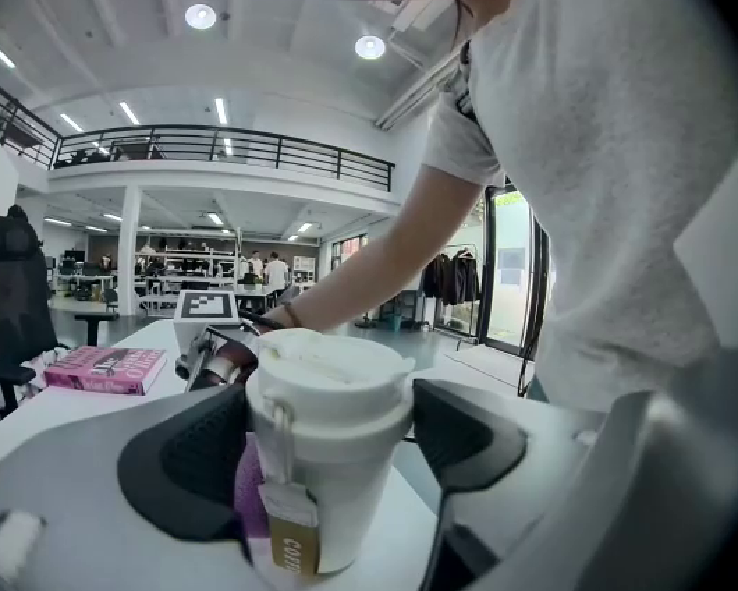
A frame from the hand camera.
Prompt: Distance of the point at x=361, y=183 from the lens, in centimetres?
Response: 440.5 centimetres

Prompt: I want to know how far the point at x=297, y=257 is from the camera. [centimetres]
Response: 691.1 centimetres

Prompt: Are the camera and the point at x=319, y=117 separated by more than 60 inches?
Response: yes

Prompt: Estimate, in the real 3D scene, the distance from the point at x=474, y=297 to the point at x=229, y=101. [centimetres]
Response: 739.7 centimetres

